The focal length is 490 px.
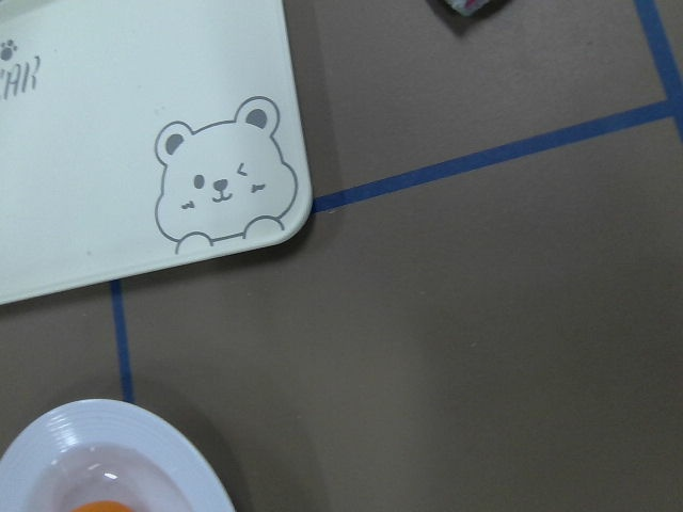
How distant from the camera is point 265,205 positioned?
339mm

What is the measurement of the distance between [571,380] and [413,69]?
21.1cm

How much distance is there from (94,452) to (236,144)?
234 millimetres

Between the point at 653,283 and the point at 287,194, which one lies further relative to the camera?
the point at 287,194

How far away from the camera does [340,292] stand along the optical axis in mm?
319

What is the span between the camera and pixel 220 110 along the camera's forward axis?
1.176 ft

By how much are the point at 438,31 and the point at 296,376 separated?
242 millimetres

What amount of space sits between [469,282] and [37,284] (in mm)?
336

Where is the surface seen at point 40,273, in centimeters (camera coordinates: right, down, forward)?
(-24.5, 1.6, 39.8)

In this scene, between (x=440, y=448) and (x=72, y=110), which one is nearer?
(x=440, y=448)

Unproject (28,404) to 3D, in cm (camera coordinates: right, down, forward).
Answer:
(-25.0, 12.0, 39.1)

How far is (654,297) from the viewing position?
26.3 cm

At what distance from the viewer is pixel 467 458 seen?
0.284 m

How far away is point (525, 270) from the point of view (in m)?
0.285

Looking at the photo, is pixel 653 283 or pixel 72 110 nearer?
pixel 653 283

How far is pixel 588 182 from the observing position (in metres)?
0.280

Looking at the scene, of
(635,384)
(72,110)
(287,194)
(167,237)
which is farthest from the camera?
(72,110)

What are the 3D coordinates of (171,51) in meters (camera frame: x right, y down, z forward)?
(-0.131, -0.156, 0.378)

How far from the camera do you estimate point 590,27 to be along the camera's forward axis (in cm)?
28.8

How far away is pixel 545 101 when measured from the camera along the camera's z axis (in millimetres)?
292

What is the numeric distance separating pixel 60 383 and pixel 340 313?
237mm

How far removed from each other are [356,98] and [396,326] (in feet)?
0.503

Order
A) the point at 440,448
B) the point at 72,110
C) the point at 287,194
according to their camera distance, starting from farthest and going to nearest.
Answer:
the point at 72,110 > the point at 287,194 > the point at 440,448
